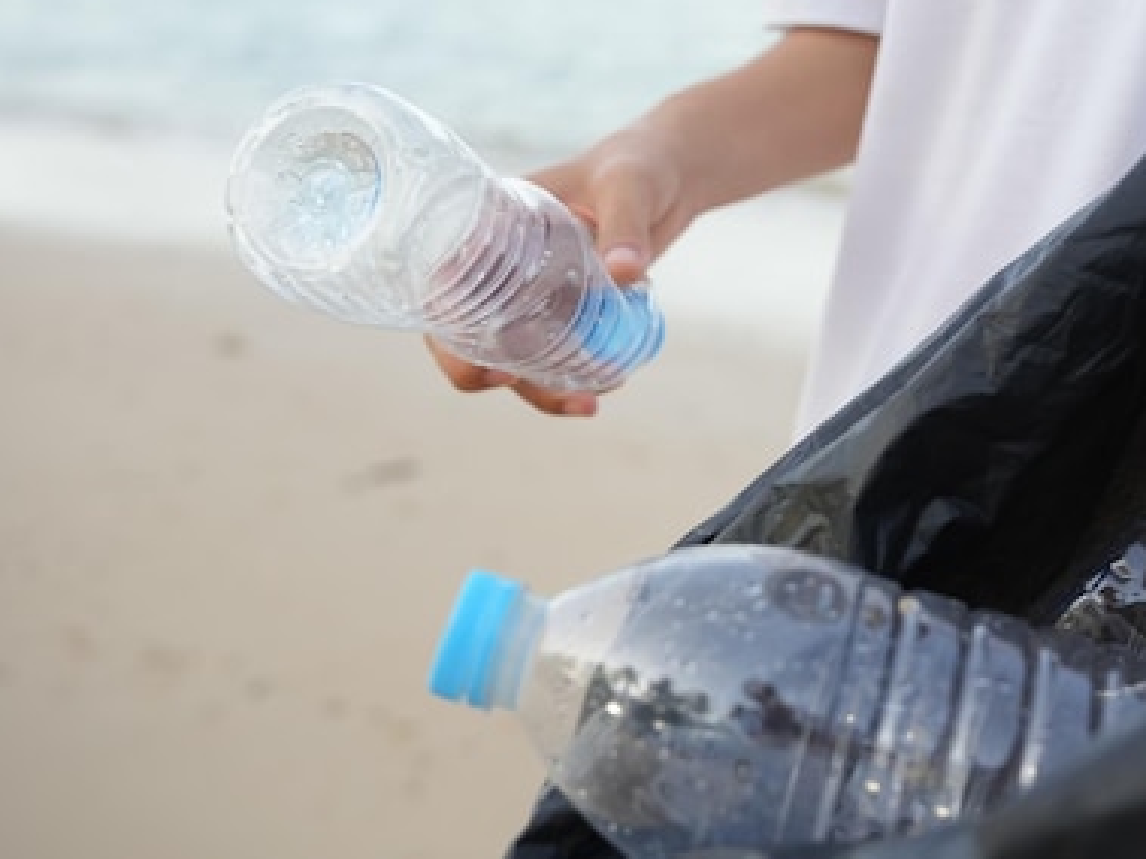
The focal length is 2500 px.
Quick one: depth of the clear plastic bottle seen at [784, 697], in centimetres? Leave out the unit.
=> 56.6
Measure the clear plastic bottle seen at [784, 697] to the empty water bottle seen at [427, 240], straight line. In centimetres, please. Leave out the unit.
=> 21.0
distance from camera to the empty water bottle seen at [427, 240], in centimetres? Leave out the unit.
=> 71.8
Can you tell how far the blue bottle cap seen at [473, 639] is from the camera, in centimetres? Leave out the unit.
=> 54.3
Report the depth value at pixel [1062, 19]. In centimetres, please. Leave out the unit.
=> 73.8
From the blue bottle cap seen at [473, 639], how far is pixel [1117, 394], in centimetres? Leave out the unit.
=> 16.7
For this image, determine the depth of pixel [929, 192]. In centimetres, please. Leave out the unit.
=> 77.0
